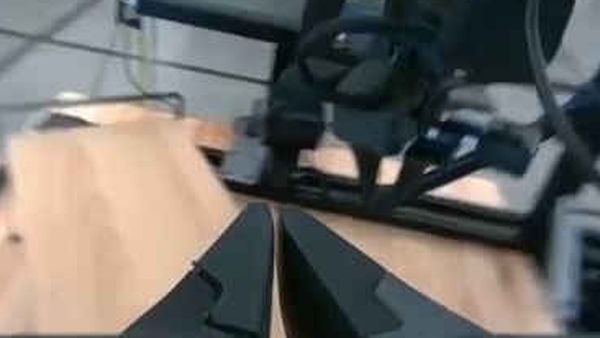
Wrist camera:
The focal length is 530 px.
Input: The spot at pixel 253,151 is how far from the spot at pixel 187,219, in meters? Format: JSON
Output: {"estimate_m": 0.275}
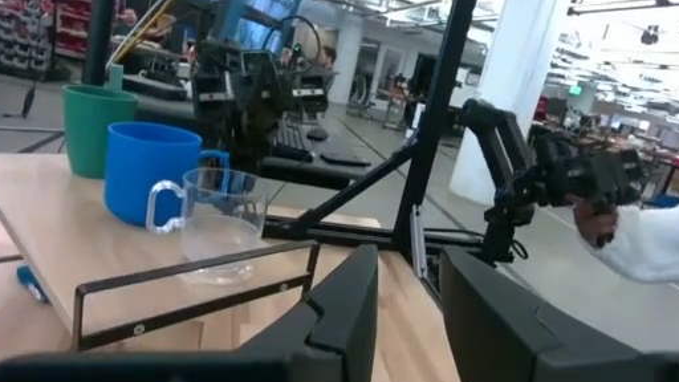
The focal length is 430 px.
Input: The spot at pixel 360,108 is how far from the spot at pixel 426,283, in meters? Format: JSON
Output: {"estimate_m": 4.966}
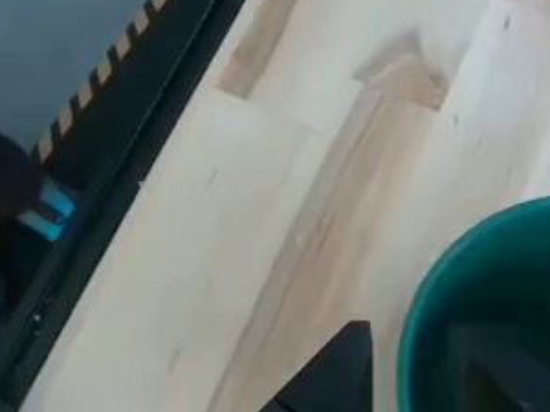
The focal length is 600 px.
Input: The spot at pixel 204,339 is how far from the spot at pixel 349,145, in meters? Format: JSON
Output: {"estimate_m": 0.093}
